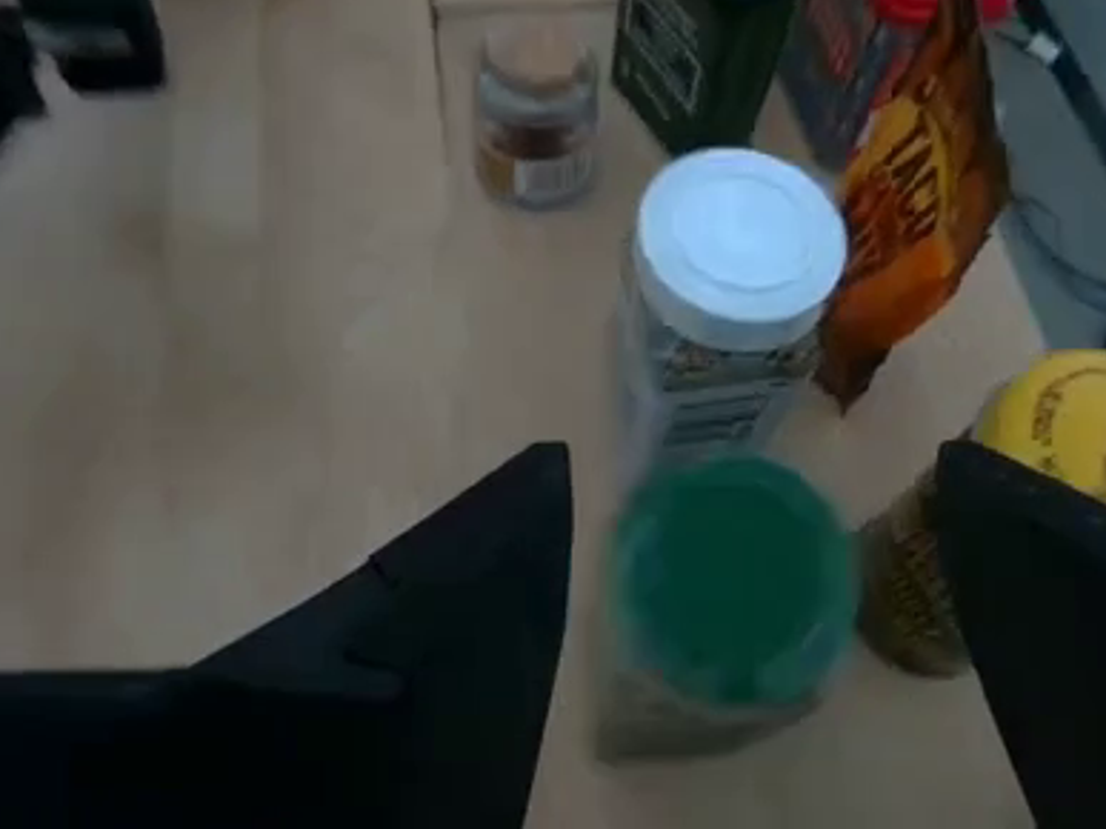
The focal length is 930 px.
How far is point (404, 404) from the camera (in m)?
0.44
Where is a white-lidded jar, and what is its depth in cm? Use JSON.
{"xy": [741, 232], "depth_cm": 19.9}
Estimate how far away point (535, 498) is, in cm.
8.6
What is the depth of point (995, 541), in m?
0.09
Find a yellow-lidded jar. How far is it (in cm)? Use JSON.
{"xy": [1093, 418], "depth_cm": 18.5}
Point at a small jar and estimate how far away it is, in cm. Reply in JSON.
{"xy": [538, 70], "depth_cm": 27.7}
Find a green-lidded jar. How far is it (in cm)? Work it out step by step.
Pixel: (735, 573)
Opposite edges: (607, 608), (855, 608)
Span in the image = 855 - 607 = 248 px
Actual span ≈ 4.4 cm
Distance = focal length × actual span / span in the image = 930 × 4.4 / 248 = 16.5 cm
